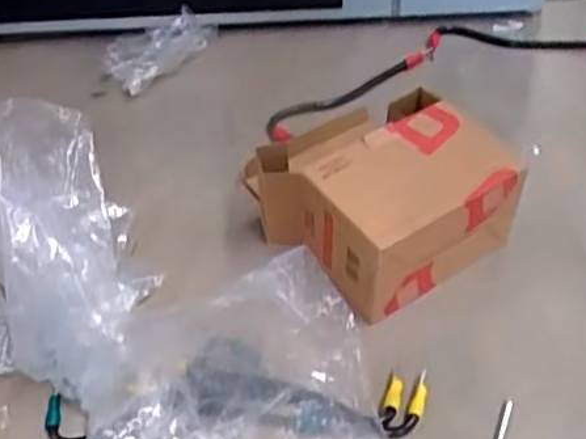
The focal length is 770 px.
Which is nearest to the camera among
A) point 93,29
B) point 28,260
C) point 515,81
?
point 28,260

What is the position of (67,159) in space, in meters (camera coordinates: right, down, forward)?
(-0.191, -0.051, 0.649)

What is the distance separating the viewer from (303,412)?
63.8 cm

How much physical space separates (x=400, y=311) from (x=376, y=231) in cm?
12.4

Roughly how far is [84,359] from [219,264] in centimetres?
19.8

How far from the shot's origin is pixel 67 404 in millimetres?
672

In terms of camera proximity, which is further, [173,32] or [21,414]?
[173,32]

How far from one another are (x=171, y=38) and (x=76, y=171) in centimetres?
39.0

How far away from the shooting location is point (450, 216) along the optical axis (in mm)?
679

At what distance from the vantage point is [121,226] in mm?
763

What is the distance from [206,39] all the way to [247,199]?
32.7 cm

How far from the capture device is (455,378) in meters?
0.678

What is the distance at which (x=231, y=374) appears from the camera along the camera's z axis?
66.6cm

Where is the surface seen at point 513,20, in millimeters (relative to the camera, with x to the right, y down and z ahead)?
(292, -264, 1035)

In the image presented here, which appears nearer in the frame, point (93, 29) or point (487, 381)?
point (487, 381)

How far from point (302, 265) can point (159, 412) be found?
7.16 inches

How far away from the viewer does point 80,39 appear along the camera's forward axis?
1.057m

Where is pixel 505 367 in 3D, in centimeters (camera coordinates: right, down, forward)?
(18.7, 13.0, 68.2)

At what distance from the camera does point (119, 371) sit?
2.168ft

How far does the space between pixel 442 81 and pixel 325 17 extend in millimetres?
182

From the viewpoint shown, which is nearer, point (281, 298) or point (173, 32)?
point (281, 298)

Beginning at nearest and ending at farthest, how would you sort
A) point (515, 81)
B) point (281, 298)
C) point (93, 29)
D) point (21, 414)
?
point (281, 298)
point (21, 414)
point (515, 81)
point (93, 29)

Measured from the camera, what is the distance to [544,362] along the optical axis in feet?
2.265
